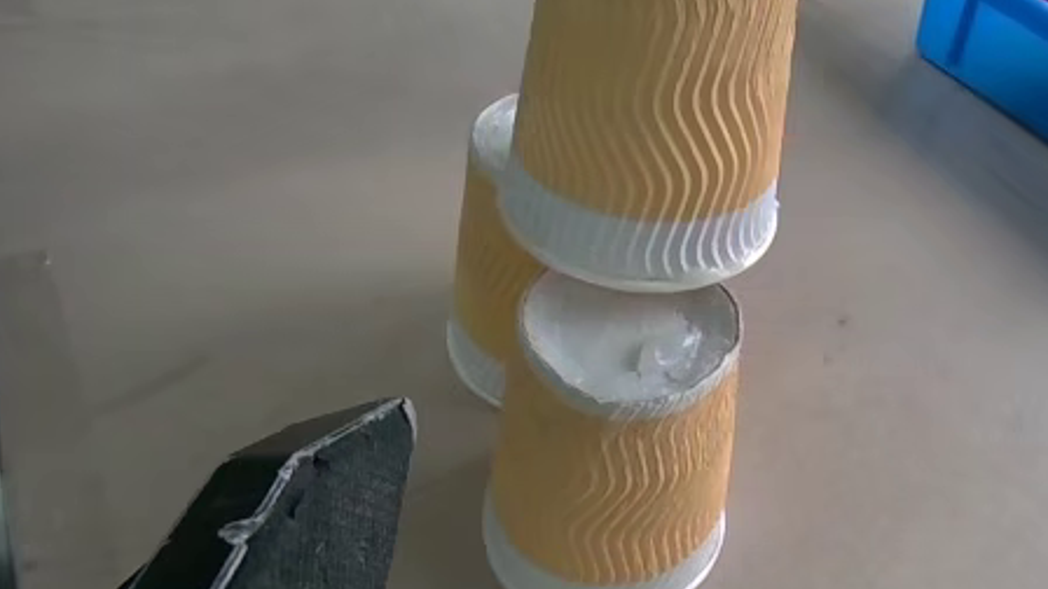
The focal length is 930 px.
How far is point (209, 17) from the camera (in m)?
0.438
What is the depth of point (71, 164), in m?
0.356
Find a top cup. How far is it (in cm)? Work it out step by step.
Pixel: (639, 181)
Edge pixels: (531, 33), (787, 78)
Size in the image = sqrt((787 - 531)^2 + (78 - 33)^2) = 260 px
Real size: about 5.6 cm
Distance = focal length * real size / size in the image = 930 * 5.6 / 260 = 20.0 cm
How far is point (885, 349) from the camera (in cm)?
34.1
